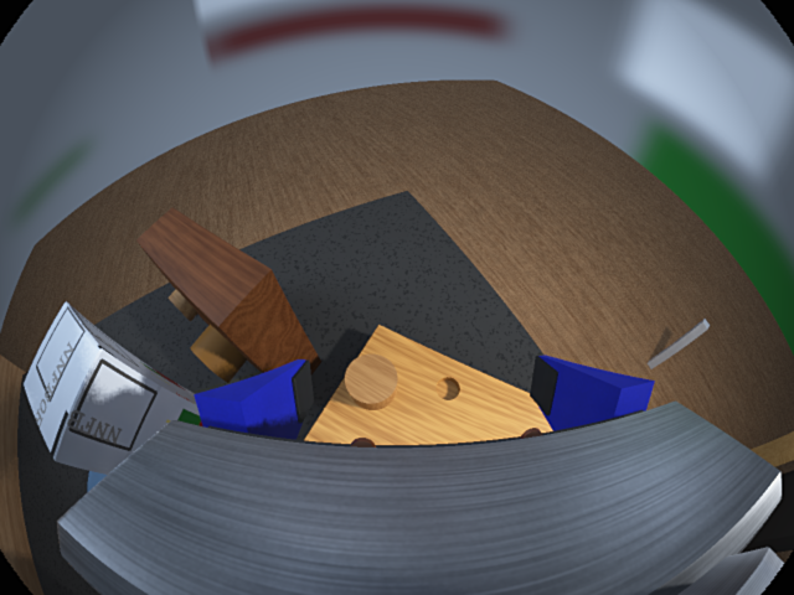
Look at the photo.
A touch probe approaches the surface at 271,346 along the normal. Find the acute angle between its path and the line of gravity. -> 90 deg.
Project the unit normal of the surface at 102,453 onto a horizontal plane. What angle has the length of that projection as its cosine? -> 0 deg.
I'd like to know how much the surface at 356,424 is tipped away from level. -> 0 deg.
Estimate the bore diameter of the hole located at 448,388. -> 22 mm.
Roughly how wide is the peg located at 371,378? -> 42 mm.
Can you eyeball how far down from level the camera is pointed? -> 56 deg.
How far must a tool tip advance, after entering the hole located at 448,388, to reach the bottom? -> 9 mm.
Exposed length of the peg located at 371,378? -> 25 mm.
